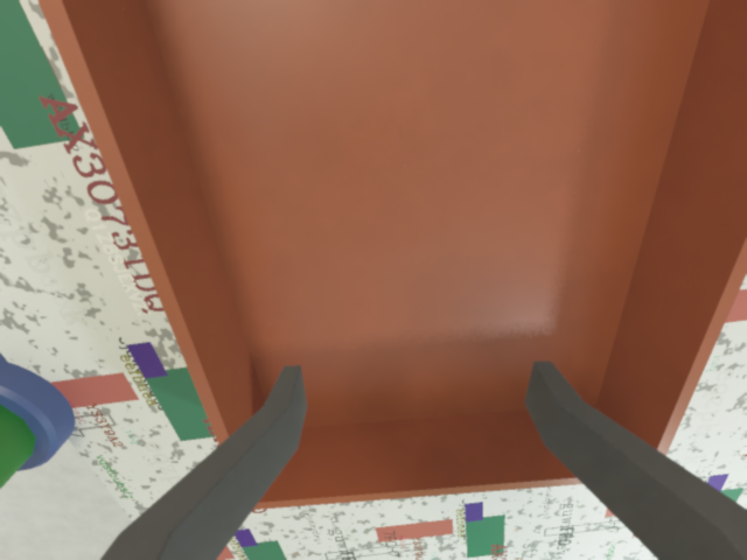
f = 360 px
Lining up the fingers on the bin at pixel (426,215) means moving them 14 millimeters right and 22 millimeters up.
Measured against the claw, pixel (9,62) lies left.
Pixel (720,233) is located 157 millimeters from the end effector's fingertips.
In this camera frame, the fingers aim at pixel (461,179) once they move up.
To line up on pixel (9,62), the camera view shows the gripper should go up.
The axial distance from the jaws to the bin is 105 millimeters.
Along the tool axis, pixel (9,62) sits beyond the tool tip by 101 millimeters.
